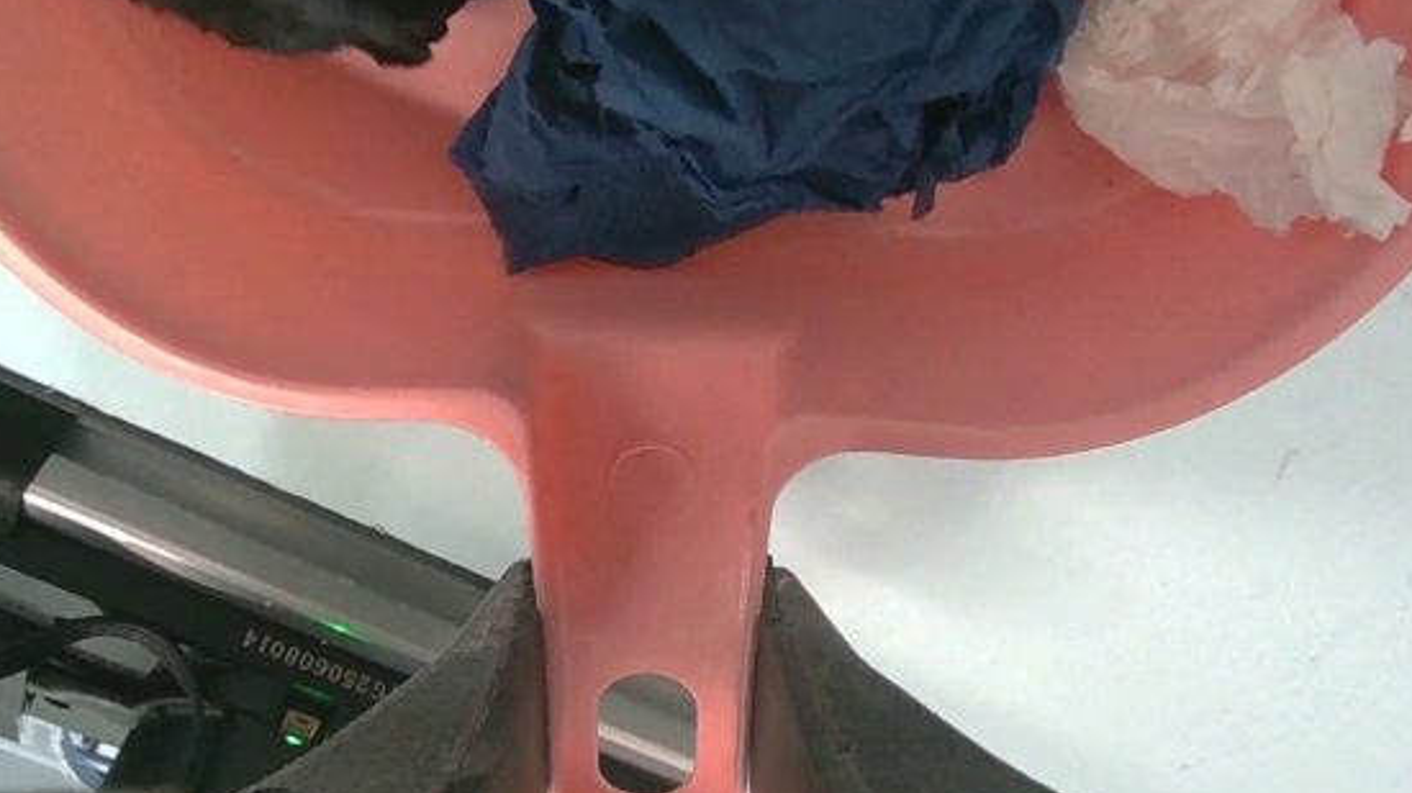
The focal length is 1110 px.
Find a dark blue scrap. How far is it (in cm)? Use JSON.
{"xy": [766, 73], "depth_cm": 10.5}
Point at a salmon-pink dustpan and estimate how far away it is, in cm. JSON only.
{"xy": [214, 191], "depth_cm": 12.3}
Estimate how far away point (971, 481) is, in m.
0.165
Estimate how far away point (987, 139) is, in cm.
11.5
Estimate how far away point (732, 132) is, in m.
0.108
